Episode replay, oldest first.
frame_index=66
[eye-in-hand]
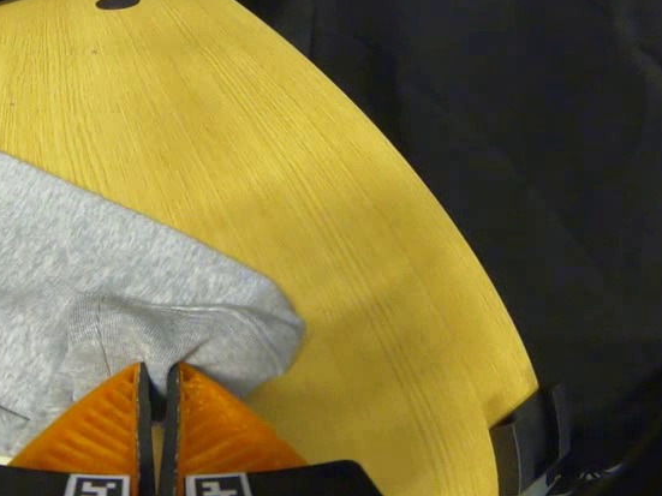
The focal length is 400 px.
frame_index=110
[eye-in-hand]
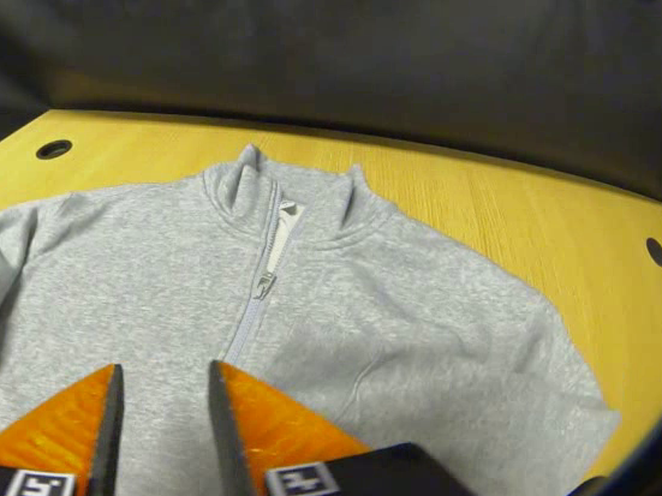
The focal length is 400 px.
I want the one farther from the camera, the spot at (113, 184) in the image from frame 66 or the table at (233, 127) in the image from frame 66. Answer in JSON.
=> {"estimate": "table at (233, 127) in the image from frame 66"}
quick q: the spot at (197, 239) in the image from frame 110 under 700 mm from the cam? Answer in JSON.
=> {"estimate": true}
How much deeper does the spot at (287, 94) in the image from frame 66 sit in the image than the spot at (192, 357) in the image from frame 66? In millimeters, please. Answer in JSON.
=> {"estimate_mm": 141}
